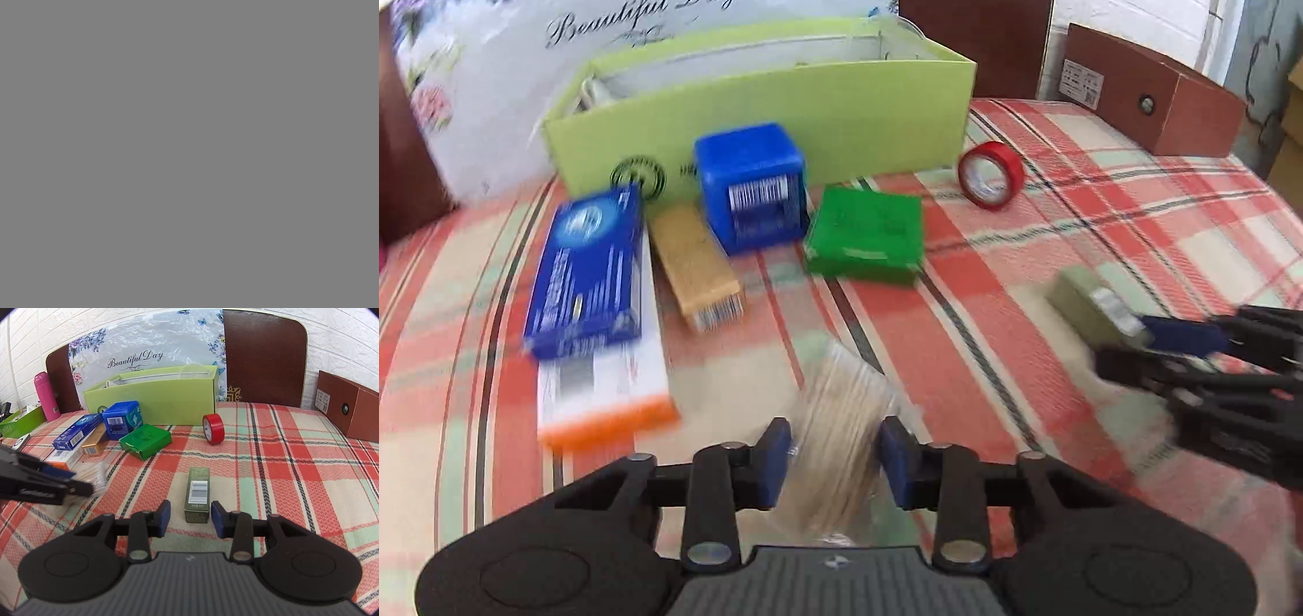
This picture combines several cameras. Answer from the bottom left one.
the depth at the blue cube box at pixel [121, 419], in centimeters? 27.5 centimeters
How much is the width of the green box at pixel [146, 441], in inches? 2.7 inches
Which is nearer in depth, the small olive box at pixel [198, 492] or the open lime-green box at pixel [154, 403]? The small olive box
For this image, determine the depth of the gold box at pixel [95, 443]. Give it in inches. 10.3 inches
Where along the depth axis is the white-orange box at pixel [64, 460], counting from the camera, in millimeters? 241 millimeters
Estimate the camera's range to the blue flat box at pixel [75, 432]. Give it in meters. 0.271 meters
